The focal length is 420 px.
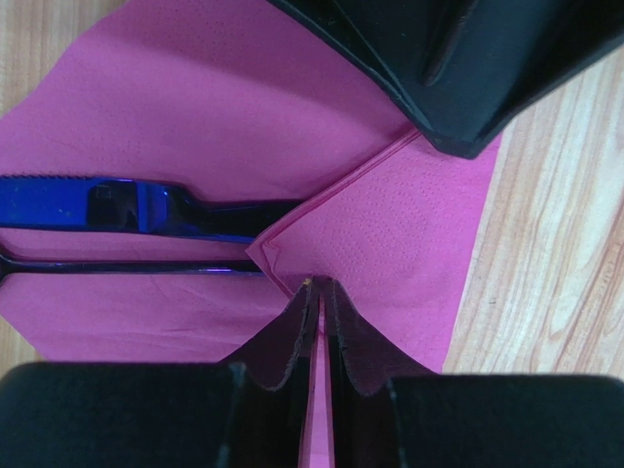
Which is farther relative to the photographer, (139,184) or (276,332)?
(139,184)

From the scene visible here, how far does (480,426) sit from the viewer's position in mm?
30

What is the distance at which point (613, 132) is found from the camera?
0.477ft

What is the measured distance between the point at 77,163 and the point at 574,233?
0.592 ft

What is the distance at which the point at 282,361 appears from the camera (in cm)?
7.8

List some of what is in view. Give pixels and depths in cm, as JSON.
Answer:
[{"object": "serrated knife", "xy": [49, 192], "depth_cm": 14.5}]

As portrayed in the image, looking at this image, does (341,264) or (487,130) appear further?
(341,264)

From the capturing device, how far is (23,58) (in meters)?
0.138

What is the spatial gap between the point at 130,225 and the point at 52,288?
0.040m

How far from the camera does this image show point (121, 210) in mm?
147

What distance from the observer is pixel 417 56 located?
0.094 metres

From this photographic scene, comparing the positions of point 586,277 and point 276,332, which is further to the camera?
point 586,277

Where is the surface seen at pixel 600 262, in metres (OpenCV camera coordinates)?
(0.110, 0.011, 0.157)

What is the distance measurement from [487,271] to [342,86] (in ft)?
0.283

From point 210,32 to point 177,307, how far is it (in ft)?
0.315

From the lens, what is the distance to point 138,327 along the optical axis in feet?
0.527

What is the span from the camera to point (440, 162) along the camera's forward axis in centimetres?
14.4

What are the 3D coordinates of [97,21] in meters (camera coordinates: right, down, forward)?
(-0.068, -0.068, 0.136)
